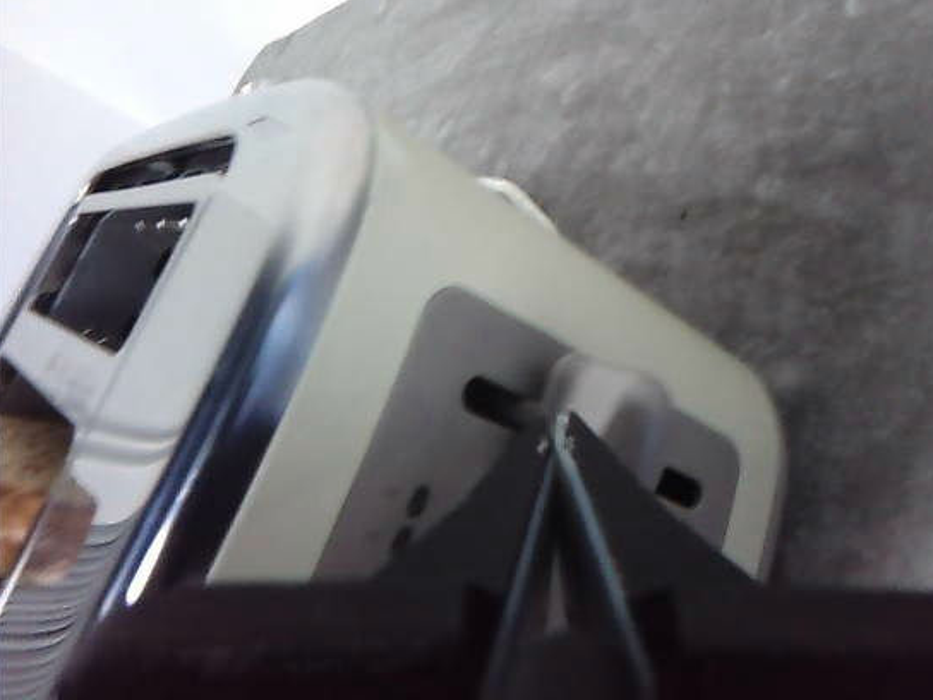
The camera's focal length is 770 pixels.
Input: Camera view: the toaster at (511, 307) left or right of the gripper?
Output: left
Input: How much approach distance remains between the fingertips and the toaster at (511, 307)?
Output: around 0.044 m
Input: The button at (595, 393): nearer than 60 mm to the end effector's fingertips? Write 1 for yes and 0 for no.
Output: 1
